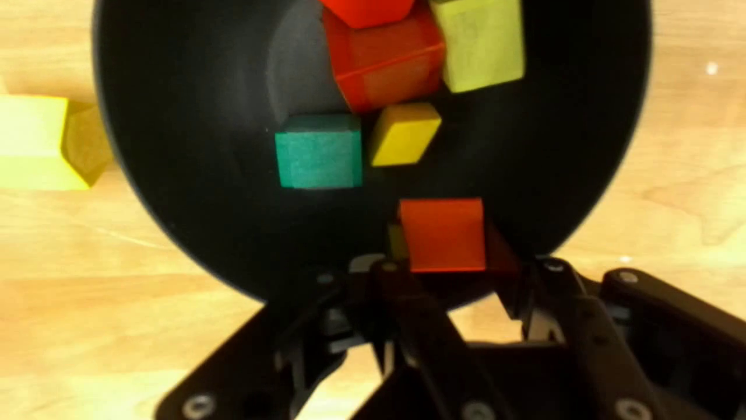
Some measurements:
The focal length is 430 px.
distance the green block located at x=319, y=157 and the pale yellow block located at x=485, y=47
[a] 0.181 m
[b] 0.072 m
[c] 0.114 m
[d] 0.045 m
b
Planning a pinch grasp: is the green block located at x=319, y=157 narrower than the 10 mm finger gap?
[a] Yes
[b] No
b
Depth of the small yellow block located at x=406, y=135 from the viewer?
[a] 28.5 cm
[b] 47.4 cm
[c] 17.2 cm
c
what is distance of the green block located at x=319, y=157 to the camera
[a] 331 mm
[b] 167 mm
b
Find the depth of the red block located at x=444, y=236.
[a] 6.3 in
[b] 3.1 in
a
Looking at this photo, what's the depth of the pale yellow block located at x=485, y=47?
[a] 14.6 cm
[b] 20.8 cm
a
